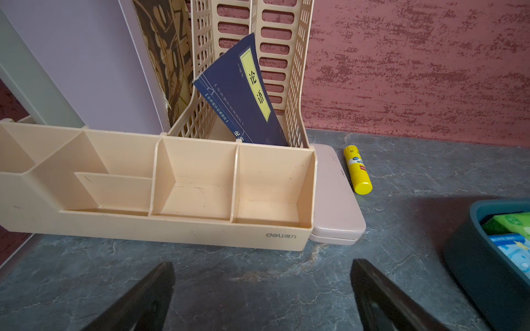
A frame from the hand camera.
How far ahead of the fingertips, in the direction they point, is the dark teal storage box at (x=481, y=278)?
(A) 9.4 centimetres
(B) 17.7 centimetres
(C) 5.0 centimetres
C
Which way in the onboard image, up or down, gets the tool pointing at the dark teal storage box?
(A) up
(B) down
B
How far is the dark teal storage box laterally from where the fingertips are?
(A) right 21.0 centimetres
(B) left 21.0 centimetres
A
